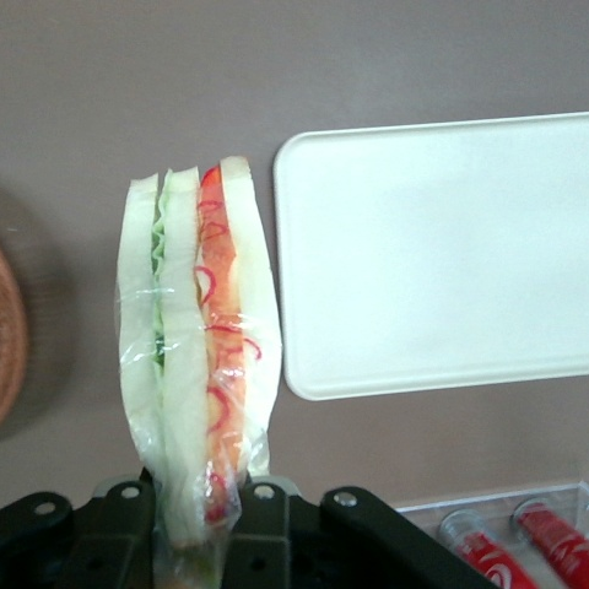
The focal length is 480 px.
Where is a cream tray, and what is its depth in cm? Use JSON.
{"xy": [454, 253], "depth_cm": 47.4}
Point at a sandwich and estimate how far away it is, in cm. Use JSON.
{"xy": [199, 356], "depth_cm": 13.8}
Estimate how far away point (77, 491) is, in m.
0.517
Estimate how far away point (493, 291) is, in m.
0.485
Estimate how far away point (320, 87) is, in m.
0.435
